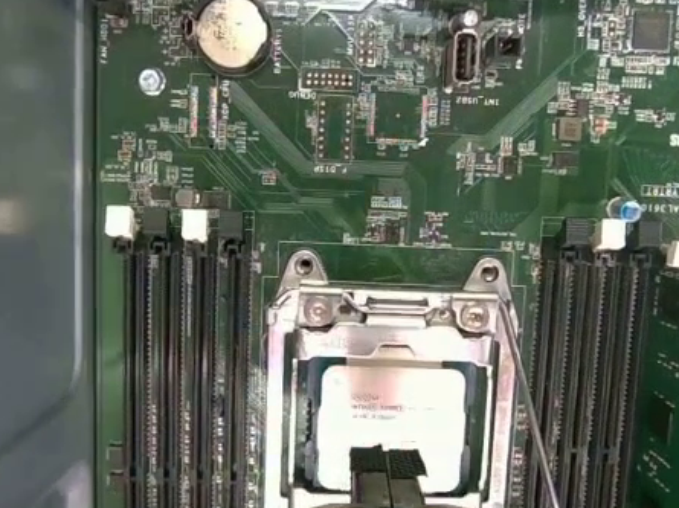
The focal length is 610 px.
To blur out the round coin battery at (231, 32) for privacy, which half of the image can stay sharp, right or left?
right
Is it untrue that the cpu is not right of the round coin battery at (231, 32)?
yes
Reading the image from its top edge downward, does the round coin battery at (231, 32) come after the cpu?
no
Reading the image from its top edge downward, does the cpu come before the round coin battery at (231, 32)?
no
